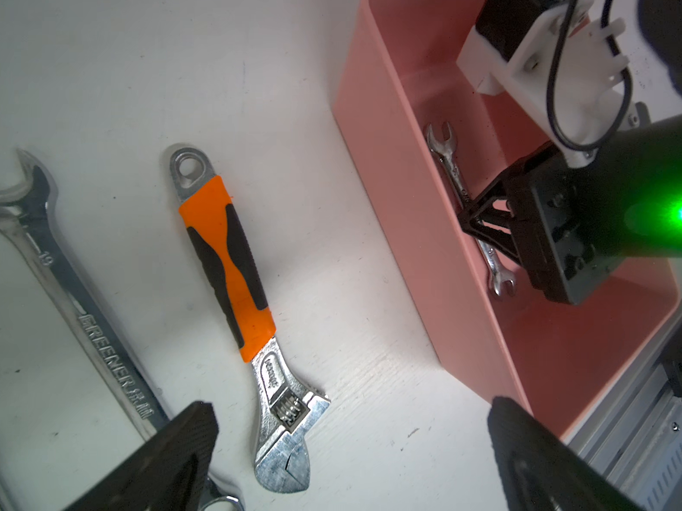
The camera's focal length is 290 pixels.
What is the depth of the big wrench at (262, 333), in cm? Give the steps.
Actual size ~ 18.4 cm
Edge pixels: (216, 175), (307, 488)
Size in the image = sqrt((307 - 216)**2 + (488 - 175)**2) = 326 px
Distance = focal length * actual size / size in the image = 290 * 18.4 / 326 = 16.4 cm
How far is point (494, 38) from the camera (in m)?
0.152
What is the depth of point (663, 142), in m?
0.117
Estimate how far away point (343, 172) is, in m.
0.207
